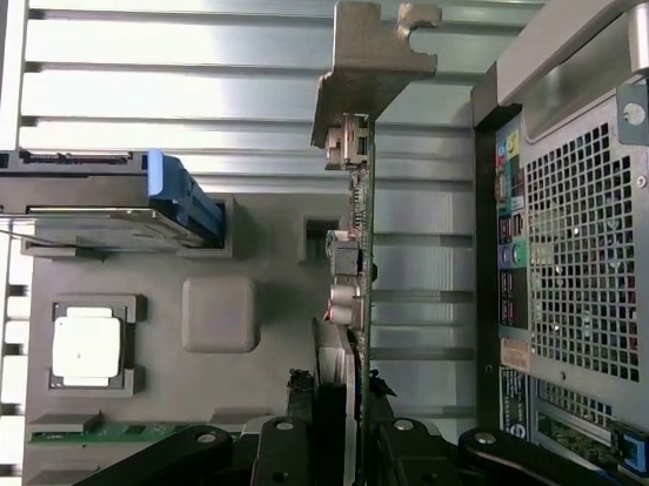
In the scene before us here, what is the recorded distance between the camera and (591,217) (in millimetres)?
219

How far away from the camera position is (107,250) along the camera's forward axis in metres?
0.302

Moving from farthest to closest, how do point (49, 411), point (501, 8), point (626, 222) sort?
point (501, 8)
point (49, 411)
point (626, 222)

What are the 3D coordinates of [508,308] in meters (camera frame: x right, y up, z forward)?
(0.117, -0.042, 0.296)

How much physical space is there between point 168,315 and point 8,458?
14.3 cm

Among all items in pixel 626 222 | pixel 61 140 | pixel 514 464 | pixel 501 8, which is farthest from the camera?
pixel 501 8

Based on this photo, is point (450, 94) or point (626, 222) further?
point (450, 94)

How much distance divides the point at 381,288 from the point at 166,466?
0.249 m

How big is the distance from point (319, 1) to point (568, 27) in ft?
0.632

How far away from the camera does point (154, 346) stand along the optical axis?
0.306 meters

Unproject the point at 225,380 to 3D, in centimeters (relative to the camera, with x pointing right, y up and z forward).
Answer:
(-6.7, -9.3, 30.8)

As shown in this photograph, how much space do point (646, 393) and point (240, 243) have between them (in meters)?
0.235

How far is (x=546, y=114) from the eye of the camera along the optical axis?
0.890ft

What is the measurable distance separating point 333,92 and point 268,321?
0.708 ft

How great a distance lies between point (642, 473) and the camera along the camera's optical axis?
17.6 cm

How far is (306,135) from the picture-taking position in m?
0.334

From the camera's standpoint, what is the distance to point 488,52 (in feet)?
1.133

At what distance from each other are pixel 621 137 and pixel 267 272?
0.214 m

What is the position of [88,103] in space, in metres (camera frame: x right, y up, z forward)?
(-0.169, 0.100, 0.327)

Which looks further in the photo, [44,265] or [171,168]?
[44,265]

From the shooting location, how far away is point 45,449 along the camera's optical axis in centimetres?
29.4

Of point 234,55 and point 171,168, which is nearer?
point 171,168

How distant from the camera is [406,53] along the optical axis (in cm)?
10.9
